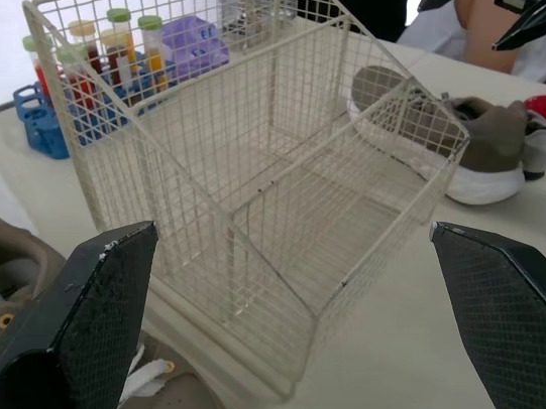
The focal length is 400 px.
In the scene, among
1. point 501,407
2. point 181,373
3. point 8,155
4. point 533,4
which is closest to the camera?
point 501,407

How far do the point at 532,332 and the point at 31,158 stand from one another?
536mm

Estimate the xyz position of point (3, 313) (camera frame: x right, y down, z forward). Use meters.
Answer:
(-0.161, 0.066, 0.229)

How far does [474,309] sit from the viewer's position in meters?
0.083

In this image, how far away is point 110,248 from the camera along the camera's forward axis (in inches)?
2.81

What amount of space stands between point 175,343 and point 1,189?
0.287 meters

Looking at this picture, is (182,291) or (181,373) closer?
(181,373)

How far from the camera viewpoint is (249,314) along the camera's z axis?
1.070 feet

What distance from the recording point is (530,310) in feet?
0.216

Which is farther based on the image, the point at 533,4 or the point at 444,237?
the point at 533,4

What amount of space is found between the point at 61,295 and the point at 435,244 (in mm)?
84

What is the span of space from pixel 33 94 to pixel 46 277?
0.343 m

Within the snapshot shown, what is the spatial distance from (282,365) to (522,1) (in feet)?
1.131

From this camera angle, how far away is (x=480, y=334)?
0.081 meters

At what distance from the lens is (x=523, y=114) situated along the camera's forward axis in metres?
0.398

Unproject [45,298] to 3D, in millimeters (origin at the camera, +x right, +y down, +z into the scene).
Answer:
(-36, 15, 60)

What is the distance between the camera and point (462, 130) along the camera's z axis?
1.161 feet

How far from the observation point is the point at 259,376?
0.289 metres

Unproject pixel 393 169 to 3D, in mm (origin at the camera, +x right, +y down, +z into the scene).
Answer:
(137, -40, 458)

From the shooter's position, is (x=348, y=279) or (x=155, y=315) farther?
(x=155, y=315)

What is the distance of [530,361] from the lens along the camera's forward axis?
6.6cm

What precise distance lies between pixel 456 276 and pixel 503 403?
27mm

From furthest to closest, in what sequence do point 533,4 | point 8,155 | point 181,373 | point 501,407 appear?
point 8,155, point 533,4, point 181,373, point 501,407
